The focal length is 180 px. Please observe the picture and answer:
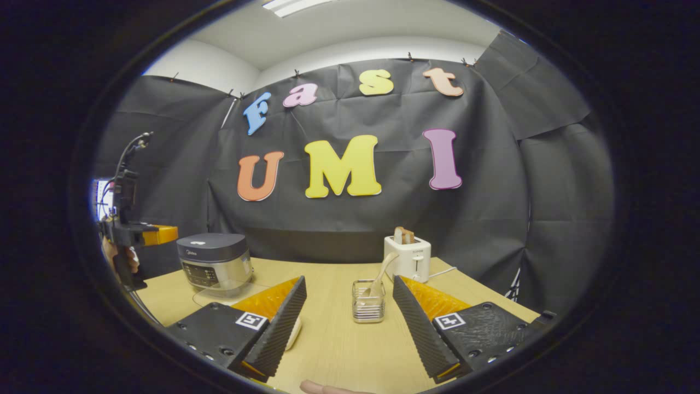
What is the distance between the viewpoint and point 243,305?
8.6cm

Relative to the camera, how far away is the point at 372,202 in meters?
0.756

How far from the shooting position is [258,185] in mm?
901

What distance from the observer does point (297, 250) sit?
838 mm

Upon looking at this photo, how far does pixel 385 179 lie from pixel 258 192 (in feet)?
2.186

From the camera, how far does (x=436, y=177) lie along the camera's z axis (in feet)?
2.217

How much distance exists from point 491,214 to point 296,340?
2.881 feet

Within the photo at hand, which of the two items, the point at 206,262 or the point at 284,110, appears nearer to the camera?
the point at 206,262

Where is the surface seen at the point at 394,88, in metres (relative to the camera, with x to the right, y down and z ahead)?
(0.260, -0.773, 0.734)

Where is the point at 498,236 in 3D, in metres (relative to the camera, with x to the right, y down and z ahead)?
(0.698, 0.120, 0.602)

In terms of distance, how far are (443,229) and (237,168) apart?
1215mm

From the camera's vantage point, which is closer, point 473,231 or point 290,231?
point 473,231

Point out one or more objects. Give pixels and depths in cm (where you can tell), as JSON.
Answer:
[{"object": "cooker", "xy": [214, 263], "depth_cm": 37.4}, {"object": "wooden spoon", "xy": [378, 278], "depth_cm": 39.7}, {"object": "wire chopstick holder", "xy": [368, 301]}, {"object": "white toaster", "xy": [407, 258], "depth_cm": 51.6}]

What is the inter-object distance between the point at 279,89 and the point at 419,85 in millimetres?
952

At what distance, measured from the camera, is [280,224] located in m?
0.847

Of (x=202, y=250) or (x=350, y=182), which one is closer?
(x=202, y=250)

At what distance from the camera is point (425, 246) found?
52.0cm

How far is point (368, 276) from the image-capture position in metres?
0.643
